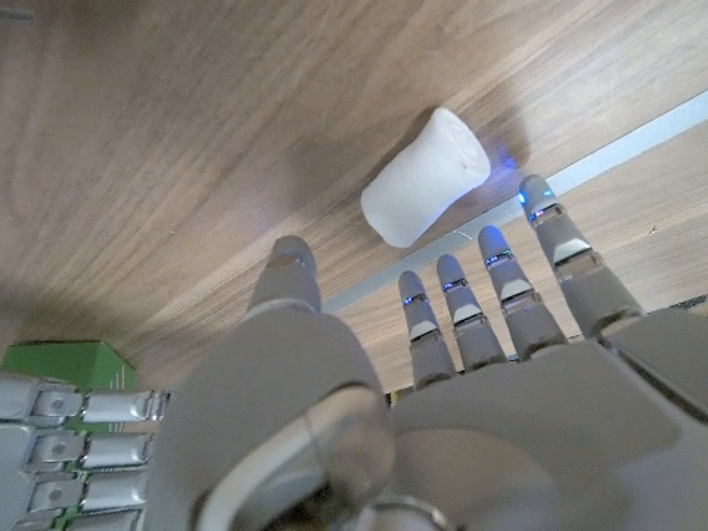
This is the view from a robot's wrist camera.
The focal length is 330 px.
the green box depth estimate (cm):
29.9
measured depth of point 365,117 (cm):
14.3
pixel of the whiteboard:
No whiteboard visible.
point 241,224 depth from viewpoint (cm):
19.5
